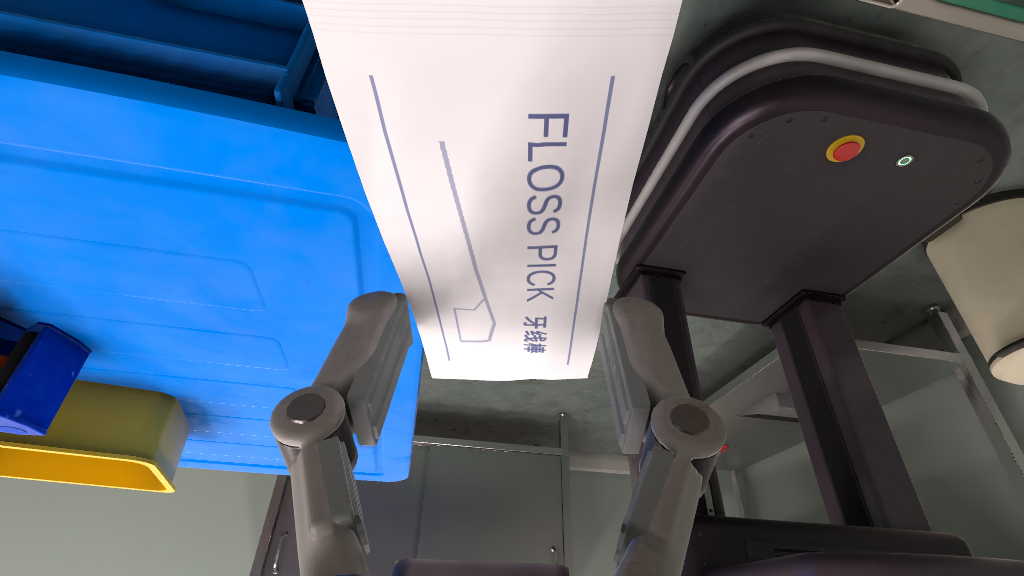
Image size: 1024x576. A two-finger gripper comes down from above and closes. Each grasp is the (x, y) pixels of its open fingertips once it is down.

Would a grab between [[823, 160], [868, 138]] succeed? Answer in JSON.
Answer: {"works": true}

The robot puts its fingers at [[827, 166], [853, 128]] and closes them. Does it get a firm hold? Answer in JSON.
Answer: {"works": true}

